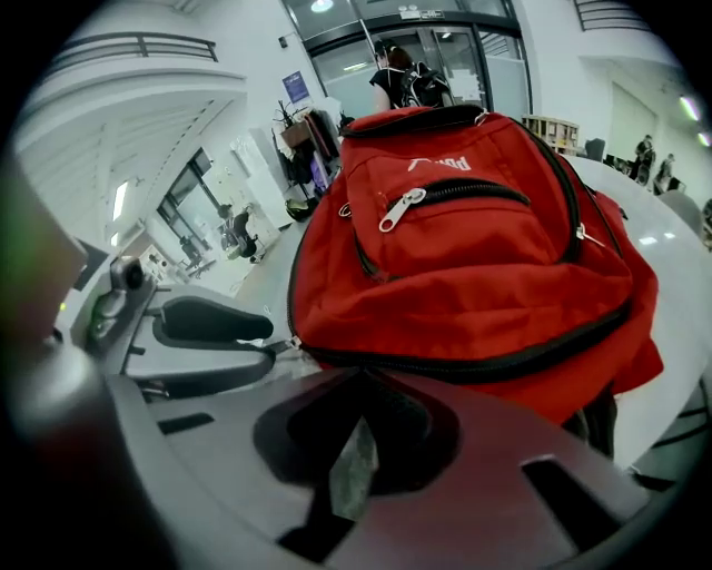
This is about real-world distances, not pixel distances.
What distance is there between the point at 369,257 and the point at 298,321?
0.076 metres

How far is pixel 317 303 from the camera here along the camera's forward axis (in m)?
0.142

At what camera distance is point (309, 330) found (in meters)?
0.110

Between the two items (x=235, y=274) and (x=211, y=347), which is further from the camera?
(x=235, y=274)

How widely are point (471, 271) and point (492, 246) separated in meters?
0.027

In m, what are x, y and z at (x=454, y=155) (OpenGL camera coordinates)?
(0.108, 0.151, -0.154)

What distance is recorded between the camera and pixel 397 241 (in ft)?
0.395

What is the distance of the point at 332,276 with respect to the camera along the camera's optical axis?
16.1 cm

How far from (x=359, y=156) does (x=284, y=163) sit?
2.589 metres

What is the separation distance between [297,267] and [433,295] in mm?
135

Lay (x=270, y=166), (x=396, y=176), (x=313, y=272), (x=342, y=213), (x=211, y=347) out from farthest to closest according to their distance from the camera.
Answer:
(x=270, y=166)
(x=342, y=213)
(x=313, y=272)
(x=396, y=176)
(x=211, y=347)

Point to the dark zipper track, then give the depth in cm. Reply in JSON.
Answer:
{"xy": [478, 366], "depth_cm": 7.4}

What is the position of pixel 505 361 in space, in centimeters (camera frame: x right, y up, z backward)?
(7.7, -4.2, -6.9)

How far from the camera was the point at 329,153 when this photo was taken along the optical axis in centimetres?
194.1

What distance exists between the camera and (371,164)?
0.164 metres

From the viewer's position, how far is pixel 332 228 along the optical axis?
0.216m

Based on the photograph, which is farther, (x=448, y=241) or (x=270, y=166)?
(x=270, y=166)

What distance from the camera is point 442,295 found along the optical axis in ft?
0.306
